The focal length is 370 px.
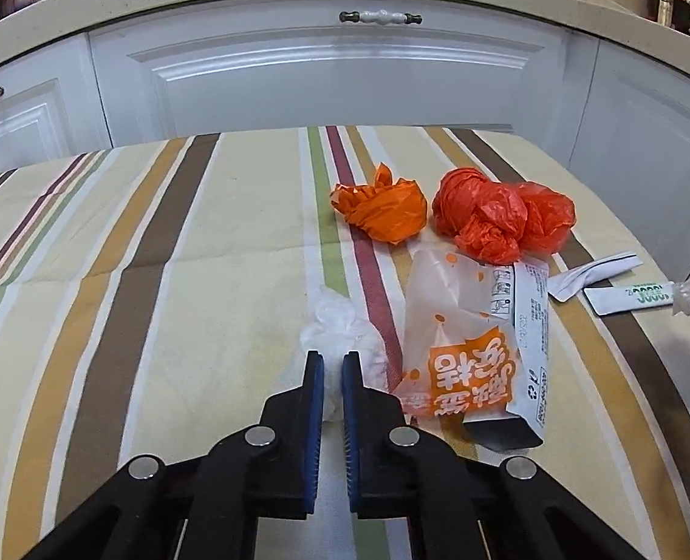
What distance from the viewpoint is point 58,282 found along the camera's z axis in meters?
0.20

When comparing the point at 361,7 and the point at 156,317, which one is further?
the point at 361,7

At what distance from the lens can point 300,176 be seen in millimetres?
298

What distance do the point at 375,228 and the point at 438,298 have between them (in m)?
0.09

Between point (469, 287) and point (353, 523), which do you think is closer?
point (353, 523)

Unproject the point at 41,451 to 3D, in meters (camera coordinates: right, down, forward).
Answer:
(-0.142, 0.082, 0.119)

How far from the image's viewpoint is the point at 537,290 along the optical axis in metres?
0.18

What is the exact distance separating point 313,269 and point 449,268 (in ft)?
0.30

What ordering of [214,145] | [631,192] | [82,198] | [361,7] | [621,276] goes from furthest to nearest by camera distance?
[631,192], [361,7], [214,145], [82,198], [621,276]

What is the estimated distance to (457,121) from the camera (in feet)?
1.92

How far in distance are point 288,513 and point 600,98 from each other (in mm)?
764

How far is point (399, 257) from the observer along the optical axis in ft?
0.73

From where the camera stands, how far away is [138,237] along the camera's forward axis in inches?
9.32

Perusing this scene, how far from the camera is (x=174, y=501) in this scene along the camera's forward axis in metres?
0.06

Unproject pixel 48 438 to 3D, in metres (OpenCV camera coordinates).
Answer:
(-0.139, 0.077, 0.124)

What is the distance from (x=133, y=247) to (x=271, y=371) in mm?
144

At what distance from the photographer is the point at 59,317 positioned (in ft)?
0.59

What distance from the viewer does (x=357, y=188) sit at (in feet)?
0.74

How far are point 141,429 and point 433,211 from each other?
215 millimetres

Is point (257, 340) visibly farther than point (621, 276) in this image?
No

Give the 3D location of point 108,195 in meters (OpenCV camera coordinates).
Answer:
(-0.212, -0.075, 0.283)

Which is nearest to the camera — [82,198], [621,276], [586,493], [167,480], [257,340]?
[167,480]

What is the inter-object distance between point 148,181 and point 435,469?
327 millimetres
